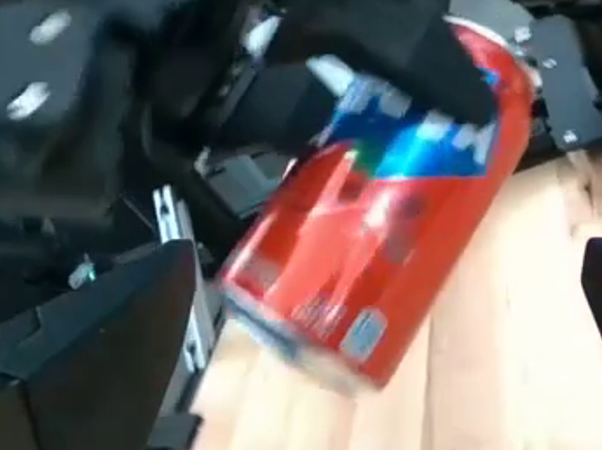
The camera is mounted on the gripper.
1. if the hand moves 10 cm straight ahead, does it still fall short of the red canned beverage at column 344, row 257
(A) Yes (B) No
B
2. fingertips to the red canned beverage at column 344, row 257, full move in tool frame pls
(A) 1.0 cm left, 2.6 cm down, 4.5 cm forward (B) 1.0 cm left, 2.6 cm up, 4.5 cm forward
A
